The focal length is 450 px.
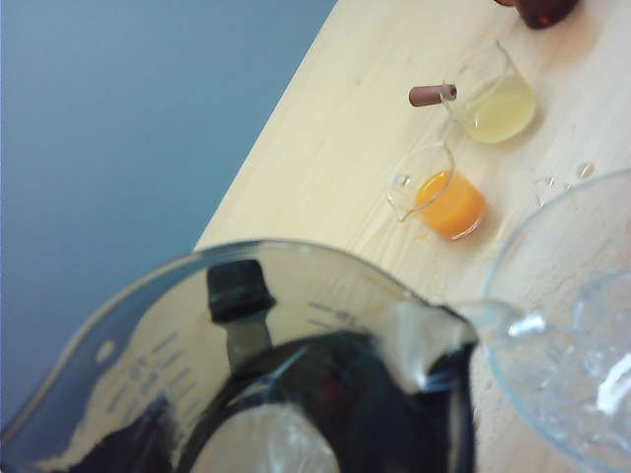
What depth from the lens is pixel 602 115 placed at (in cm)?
33.1

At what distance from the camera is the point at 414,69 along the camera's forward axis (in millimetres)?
521

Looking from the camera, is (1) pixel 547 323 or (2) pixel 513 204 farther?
(2) pixel 513 204

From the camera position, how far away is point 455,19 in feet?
1.67

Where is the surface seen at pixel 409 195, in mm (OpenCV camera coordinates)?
(73, -36, 379)

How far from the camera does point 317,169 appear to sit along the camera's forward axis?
1.876 feet

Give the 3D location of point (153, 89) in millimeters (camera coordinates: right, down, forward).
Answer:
(-241, -210, 635)

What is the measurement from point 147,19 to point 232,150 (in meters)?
0.21

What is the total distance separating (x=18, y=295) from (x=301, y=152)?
43.4 centimetres

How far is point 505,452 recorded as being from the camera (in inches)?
10.90

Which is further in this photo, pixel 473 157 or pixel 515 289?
pixel 473 157

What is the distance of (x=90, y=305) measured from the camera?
0.67 m

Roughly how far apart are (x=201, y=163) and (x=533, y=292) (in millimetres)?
541

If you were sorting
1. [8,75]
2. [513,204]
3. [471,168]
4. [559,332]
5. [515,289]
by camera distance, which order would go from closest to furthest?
[559,332]
[515,289]
[513,204]
[471,168]
[8,75]

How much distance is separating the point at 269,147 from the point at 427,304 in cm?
42.6

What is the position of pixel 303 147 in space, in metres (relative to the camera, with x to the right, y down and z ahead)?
(-0.029, -0.126, 0.622)

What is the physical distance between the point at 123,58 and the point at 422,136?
1.380 ft

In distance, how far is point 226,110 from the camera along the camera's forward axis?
2.304 feet

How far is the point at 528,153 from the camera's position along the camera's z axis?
361mm

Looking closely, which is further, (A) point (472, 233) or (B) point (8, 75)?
(B) point (8, 75)

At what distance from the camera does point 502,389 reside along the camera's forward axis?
0.965 feet

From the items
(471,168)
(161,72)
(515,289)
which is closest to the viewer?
(515,289)

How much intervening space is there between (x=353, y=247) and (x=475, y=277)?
14.4 centimetres
